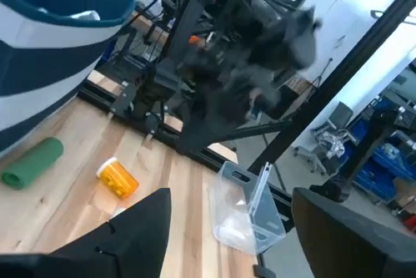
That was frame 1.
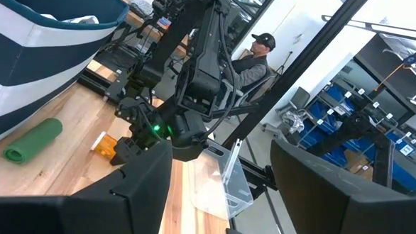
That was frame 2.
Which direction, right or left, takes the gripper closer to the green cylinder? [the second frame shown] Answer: left
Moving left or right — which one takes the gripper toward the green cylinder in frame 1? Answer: left
